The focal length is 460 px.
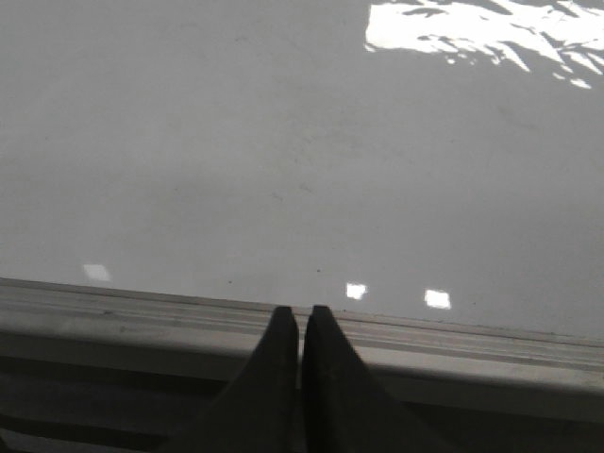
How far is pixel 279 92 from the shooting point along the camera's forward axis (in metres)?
0.19

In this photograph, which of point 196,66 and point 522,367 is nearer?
point 522,367

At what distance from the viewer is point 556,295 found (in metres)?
0.18

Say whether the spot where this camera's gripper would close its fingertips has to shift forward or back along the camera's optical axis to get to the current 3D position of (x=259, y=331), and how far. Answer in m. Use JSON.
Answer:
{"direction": "forward", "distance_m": 0.066}

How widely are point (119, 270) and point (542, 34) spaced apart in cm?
19.6

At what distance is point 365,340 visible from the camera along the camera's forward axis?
180 millimetres

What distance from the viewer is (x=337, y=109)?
191 millimetres

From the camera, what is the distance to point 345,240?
0.19 m

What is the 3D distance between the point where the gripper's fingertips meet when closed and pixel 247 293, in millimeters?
74

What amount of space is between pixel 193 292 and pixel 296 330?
0.327 ft

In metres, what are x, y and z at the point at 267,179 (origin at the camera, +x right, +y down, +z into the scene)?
(-0.014, -0.011, 0.190)

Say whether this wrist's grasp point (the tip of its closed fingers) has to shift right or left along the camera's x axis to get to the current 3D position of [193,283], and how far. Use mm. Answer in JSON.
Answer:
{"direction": "left", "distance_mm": 44}

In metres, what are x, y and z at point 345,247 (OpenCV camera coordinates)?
(0.017, 0.016, 0.186)

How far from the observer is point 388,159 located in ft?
0.62

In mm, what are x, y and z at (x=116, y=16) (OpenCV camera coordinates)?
(-79, -82, 201)

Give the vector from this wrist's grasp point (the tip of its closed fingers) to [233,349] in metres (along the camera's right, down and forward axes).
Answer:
(-0.026, 0.022, 0.064)

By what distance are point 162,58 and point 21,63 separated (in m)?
0.06

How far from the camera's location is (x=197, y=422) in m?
0.07

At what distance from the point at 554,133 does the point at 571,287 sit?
6.0 cm

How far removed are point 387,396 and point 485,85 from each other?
14.9 centimetres

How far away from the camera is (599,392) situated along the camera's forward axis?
170 mm

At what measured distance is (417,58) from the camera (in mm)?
191

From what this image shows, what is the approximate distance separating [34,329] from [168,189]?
0.248 ft
